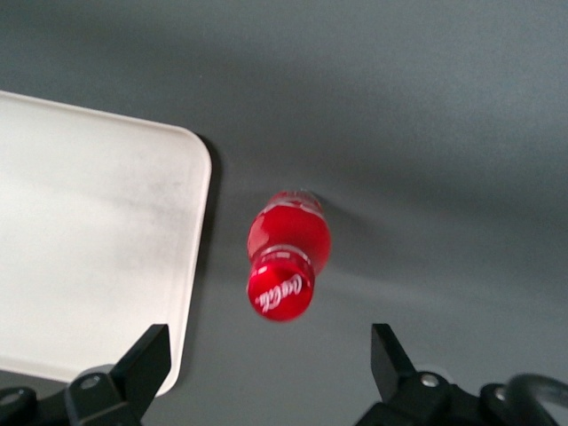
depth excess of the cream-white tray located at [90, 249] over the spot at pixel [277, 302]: 192 millimeters.
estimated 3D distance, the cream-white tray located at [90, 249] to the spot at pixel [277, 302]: 266 millimeters.
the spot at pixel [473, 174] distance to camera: 304 millimeters.
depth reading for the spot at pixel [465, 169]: 303 millimeters.
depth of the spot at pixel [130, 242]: 321 millimeters.
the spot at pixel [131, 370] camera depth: 107 millimeters.
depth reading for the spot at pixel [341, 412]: 343 millimeters.
